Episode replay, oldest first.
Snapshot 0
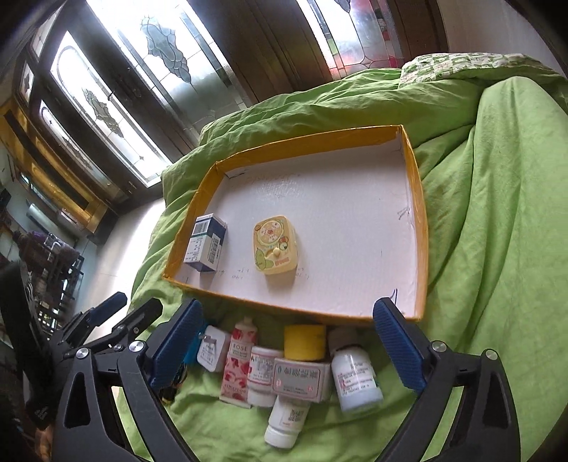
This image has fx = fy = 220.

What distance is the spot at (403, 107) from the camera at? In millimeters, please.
~224 mm

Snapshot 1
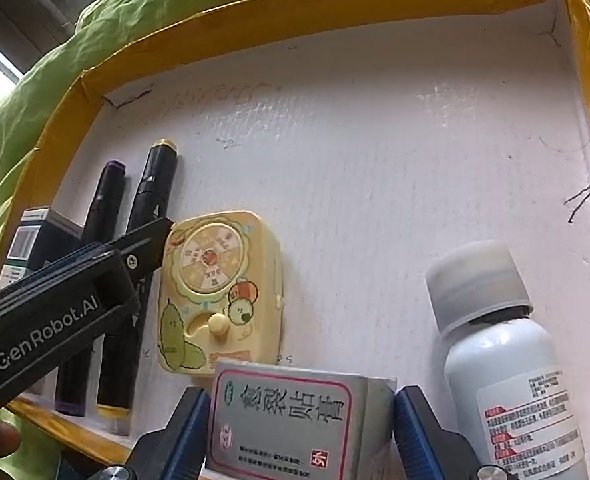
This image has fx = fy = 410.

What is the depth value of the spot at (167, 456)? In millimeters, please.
~76 mm

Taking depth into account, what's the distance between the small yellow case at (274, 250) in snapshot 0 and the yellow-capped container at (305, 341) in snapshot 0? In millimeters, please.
~101 mm

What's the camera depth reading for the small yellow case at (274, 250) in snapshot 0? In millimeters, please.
~232 mm

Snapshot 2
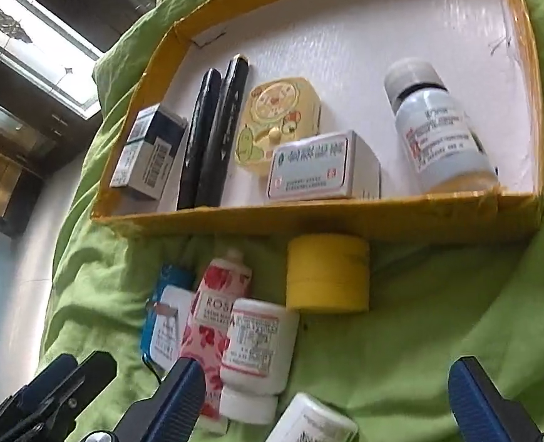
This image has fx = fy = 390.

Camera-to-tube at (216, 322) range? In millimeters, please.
~200 mm

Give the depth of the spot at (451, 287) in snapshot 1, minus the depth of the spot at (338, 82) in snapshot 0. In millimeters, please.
-265 mm

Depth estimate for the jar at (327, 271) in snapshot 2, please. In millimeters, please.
~163 mm

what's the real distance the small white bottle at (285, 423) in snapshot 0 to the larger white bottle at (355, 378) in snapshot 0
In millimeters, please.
~76 mm

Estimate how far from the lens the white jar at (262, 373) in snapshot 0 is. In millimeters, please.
~173 mm

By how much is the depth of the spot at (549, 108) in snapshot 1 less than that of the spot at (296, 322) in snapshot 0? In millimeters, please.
62 mm

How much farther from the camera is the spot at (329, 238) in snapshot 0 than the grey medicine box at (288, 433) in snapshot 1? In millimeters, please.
143 mm

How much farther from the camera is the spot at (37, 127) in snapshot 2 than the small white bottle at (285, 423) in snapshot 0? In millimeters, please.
1749 mm

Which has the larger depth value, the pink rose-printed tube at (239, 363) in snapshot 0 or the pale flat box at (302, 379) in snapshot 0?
the pink rose-printed tube

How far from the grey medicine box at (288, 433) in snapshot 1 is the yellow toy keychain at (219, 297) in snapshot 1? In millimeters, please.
~62 mm

